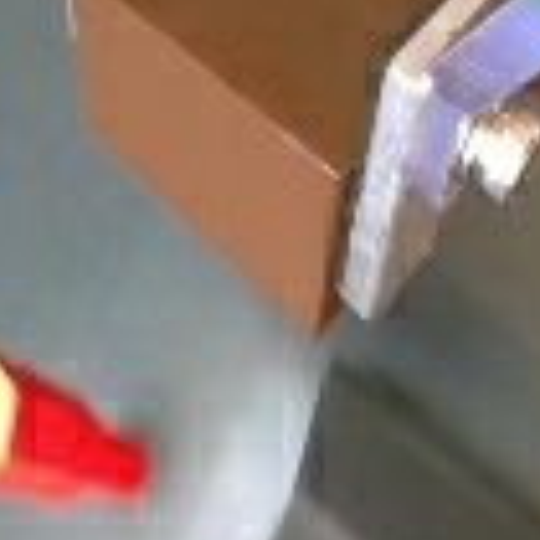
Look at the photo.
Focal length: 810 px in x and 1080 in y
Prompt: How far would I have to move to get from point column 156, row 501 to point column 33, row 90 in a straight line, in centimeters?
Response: Roughly 12.8 centimeters in a straight line.

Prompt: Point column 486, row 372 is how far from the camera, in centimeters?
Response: Close to 25.3 centimeters.

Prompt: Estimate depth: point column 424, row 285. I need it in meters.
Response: The camera is 0.262 meters from point column 424, row 285.

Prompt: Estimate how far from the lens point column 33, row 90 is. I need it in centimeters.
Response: I'd estimate 30.3 centimeters.

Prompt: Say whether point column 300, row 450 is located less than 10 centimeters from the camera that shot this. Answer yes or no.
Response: no

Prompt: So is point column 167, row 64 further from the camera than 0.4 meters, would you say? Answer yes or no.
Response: no

